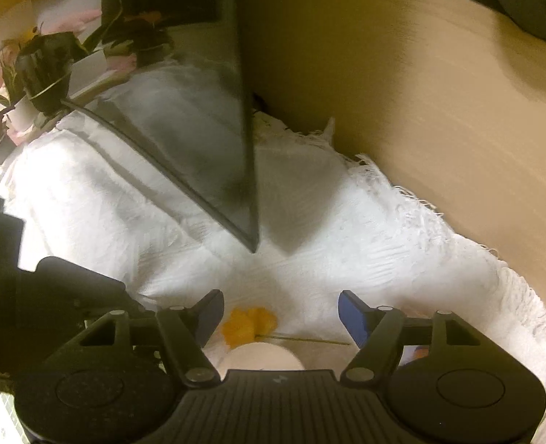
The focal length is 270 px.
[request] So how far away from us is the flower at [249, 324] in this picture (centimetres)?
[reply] 27.8 cm.
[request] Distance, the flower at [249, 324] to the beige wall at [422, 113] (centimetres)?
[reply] 26.9 cm.
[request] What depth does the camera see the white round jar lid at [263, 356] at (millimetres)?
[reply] 180 mm.
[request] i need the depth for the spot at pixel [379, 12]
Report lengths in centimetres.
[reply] 15.3 cm.
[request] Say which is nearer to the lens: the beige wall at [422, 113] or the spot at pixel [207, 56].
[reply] The spot at pixel [207, 56].
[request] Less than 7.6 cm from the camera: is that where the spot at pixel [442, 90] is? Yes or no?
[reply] No.
